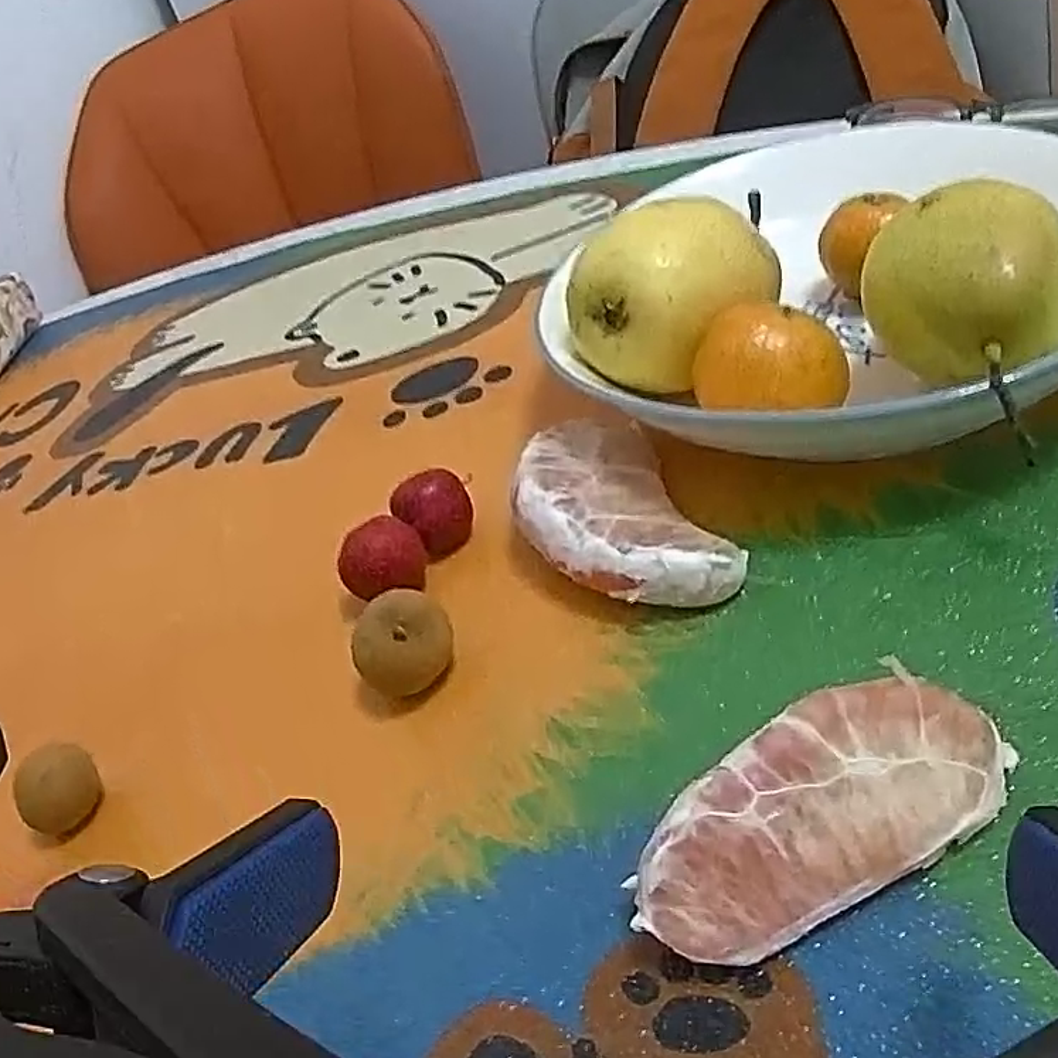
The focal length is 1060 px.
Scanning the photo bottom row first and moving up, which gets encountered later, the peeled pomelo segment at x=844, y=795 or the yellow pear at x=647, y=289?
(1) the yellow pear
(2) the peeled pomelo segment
1
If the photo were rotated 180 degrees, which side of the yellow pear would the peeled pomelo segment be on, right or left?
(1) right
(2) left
2
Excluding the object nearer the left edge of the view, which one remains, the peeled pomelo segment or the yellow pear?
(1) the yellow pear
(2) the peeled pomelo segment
2
